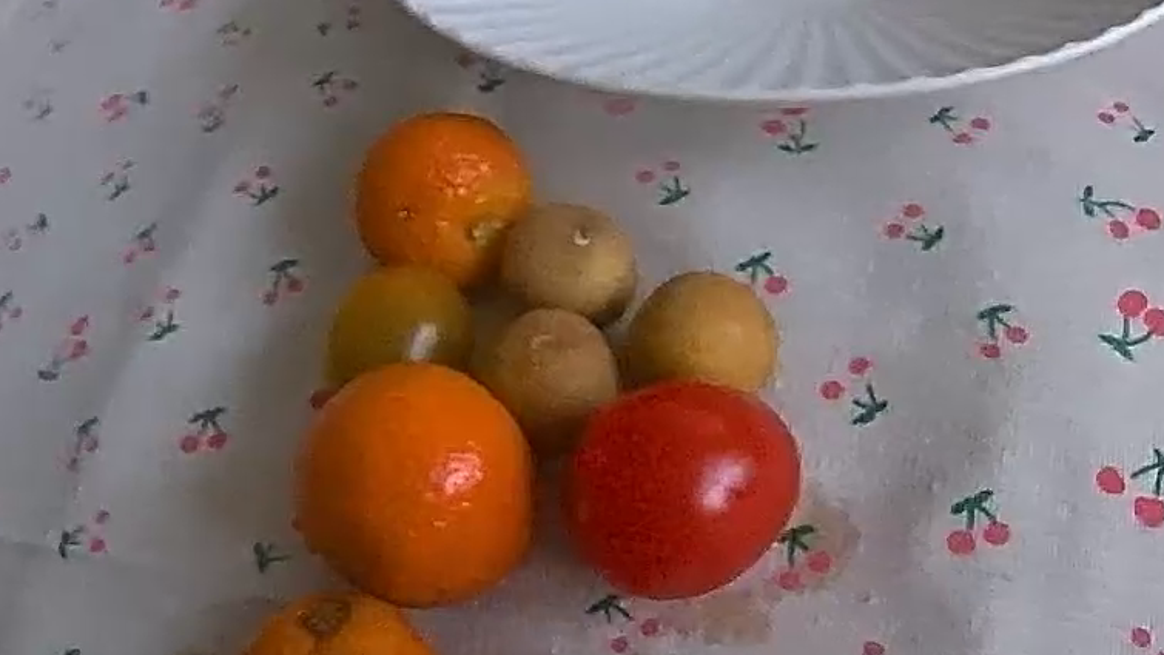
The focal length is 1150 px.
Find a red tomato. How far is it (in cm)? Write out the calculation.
Pixel: (679, 492)
Edges: (566, 490), (797, 490)
Apparent span = 797 - 566 = 231 px
True span ~ 3.7 cm
Depth = focal length * true span / apparent span = 1150 * 3.7 / 231 = 18.4 cm
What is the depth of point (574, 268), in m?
0.215
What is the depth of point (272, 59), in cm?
29.8
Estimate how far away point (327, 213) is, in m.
0.260
